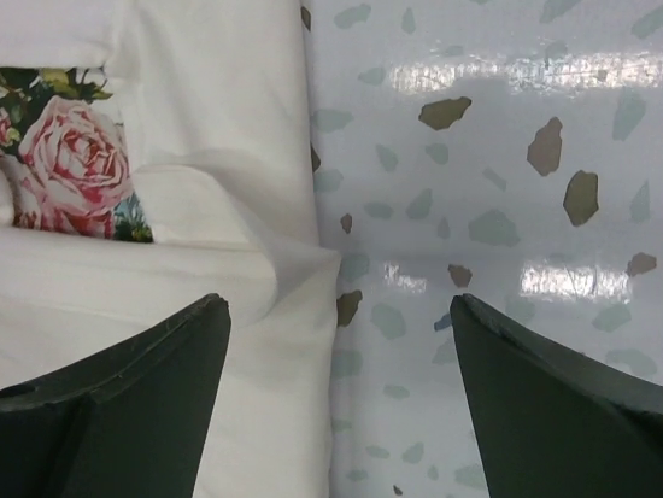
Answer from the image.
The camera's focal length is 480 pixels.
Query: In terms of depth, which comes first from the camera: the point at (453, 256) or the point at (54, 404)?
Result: The point at (54, 404)
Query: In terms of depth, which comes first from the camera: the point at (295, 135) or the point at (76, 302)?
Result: The point at (295, 135)
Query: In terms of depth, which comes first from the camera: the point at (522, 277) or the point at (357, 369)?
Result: The point at (522, 277)
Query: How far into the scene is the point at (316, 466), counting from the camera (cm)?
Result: 21.1 centimeters
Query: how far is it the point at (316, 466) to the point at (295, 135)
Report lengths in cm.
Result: 14.4 centimeters
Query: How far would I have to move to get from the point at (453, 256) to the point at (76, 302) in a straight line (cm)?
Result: 18.1 centimeters
